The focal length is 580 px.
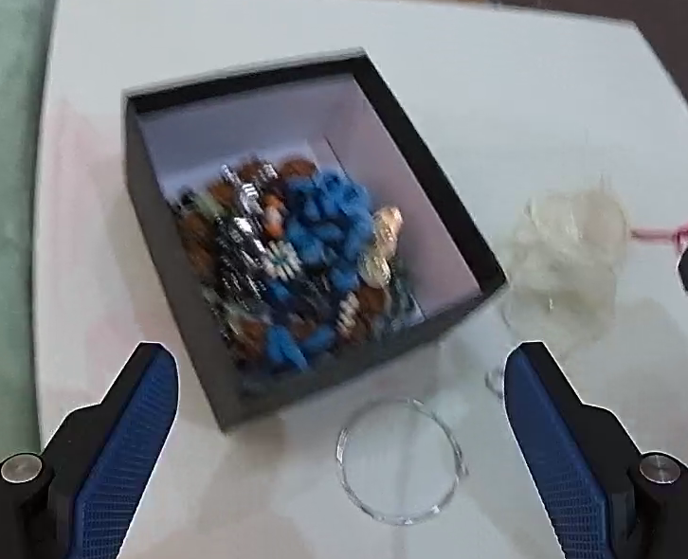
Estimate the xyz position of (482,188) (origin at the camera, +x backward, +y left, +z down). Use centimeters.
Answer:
(-29.6, -7.3, -4.7)

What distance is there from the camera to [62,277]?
213 mm

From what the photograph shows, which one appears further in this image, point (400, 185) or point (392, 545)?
point (400, 185)

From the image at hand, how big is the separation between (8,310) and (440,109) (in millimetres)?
242

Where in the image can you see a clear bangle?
[400,460]

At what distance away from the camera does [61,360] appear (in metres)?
0.20

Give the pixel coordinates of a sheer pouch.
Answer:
[570,250]

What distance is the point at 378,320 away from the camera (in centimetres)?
23.0

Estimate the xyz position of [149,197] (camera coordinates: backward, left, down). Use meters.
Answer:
(-0.196, 0.069, -0.028)

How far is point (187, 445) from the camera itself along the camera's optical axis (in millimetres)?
203

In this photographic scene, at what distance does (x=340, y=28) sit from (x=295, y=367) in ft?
0.70

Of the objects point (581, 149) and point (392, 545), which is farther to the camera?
point (581, 149)

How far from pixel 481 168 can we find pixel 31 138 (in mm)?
232

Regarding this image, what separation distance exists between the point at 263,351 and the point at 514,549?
13.1 centimetres

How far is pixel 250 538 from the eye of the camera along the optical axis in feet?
0.64

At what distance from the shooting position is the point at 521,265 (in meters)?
0.28

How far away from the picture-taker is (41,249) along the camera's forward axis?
21.5 cm

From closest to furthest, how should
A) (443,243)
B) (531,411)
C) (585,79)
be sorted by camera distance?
(531,411)
(443,243)
(585,79)

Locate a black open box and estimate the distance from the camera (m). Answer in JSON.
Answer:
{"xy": [433, 184], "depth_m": 0.222}

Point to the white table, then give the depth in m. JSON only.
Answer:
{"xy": [618, 80], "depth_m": 0.376}

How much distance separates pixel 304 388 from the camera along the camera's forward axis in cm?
19.5
